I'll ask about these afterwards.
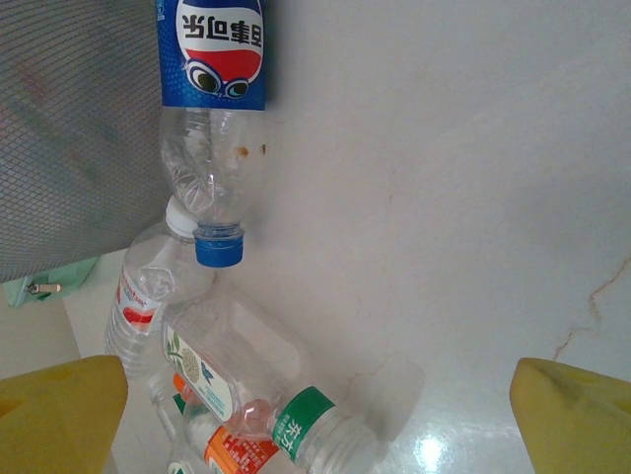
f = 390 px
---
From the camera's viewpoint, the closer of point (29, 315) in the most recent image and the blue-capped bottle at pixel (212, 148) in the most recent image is the blue-capped bottle at pixel (212, 148) in the most recent image.
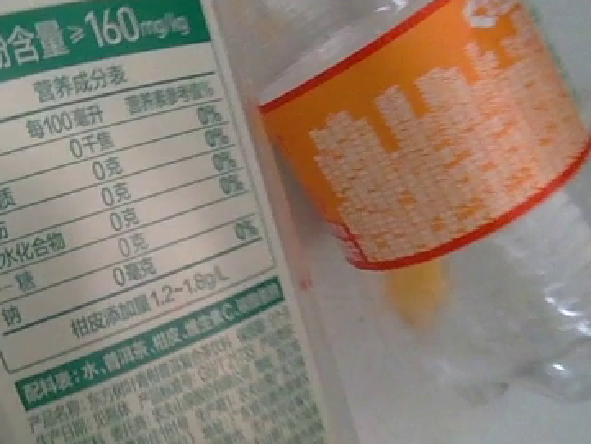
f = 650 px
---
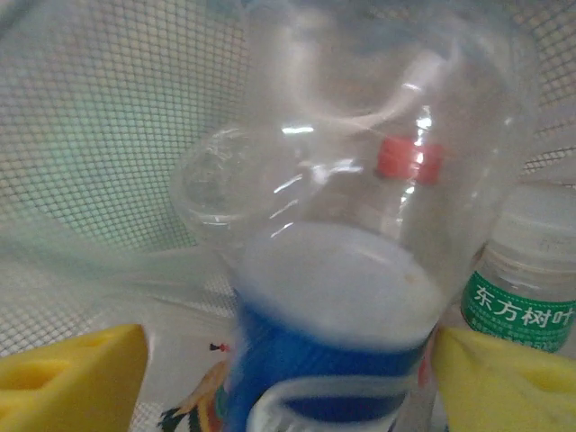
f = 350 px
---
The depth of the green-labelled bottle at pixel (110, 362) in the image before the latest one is 3in.
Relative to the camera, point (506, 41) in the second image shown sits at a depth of 5in.
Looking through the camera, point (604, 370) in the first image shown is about 6in away.
